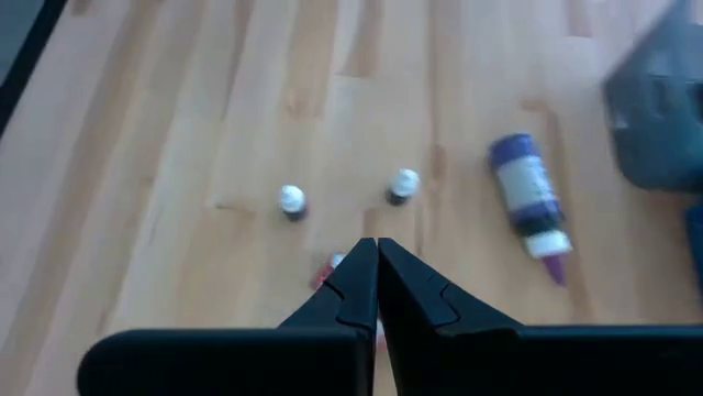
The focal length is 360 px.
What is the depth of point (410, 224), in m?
0.29
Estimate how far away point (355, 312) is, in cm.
6.2
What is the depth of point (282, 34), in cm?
34.8
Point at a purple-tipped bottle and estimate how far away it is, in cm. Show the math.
Position in the image: (533, 205)
Endpoints: (508, 136), (561, 284)
Apparent size = √((561 − 508)² + (284 − 136)²) = 157 px
Physical size ≈ 12.0 cm
Depth = focal length × physical size ÷ apparent size = 360 × 12.0 ÷ 157 = 27.5 cm
